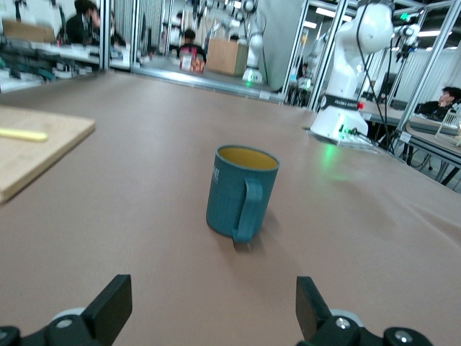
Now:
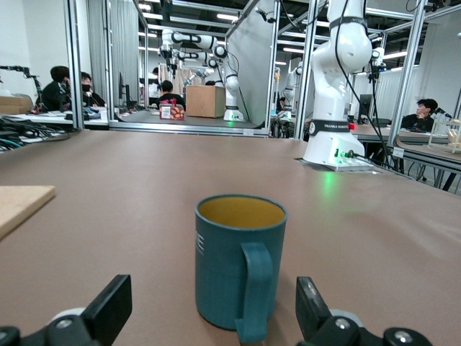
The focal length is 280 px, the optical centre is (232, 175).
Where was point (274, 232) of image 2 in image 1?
[268, 174]
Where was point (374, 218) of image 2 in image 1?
[356, 187]
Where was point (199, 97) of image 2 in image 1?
[221, 52]
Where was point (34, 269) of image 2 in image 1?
[91, 180]
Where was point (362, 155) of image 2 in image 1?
[365, 134]
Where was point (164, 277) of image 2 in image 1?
[184, 199]
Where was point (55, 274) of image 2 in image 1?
[107, 185]
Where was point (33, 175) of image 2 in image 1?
[72, 109]
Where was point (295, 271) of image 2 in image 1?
[280, 212]
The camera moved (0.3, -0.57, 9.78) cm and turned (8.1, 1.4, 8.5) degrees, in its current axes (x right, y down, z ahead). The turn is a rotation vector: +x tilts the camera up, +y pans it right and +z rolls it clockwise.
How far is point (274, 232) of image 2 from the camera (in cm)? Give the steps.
In image 1: (268, 174)
Lens distortion: small
With the camera's turn undone = (268, 174) rotated by (-8.1, -1.4, -8.5) degrees = (264, 209)
Parallax in y = 209 - 232 = -23 px
Pixels from centre = 209 - 175 = 34 px
Depth = (focal length * move down - pixels from centre * move ahead) / parallax = (280 * (-0.57) - 34 * 9.78) / (-23) = (-159.6 - 332.52) / (-23) = -492.12 / (-23) = 21.4 cm
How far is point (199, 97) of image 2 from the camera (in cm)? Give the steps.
In image 1: (221, 52)
Lens distortion: small
With the camera's turn undone = (221, 52) rotated by (-8.1, -1.4, -8.5) degrees = (200, 100)
Parallax in y = 100 - 97 = 3 px, too small to triangulate
Depth by eye: about 296.7 cm
